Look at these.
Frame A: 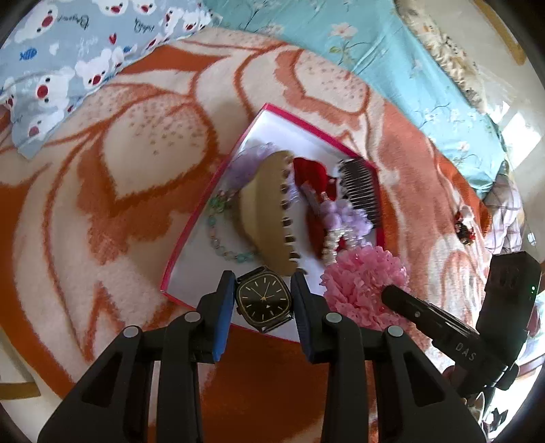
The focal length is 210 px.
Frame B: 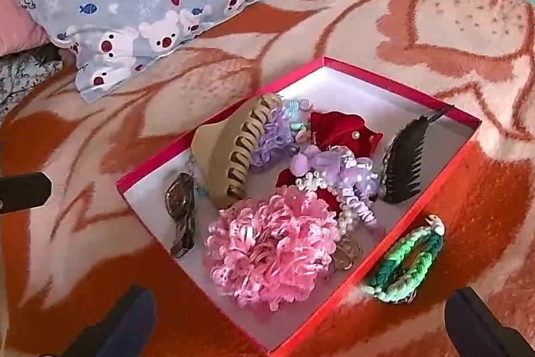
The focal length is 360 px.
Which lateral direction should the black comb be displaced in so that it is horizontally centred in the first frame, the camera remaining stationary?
left
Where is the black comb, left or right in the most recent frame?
right
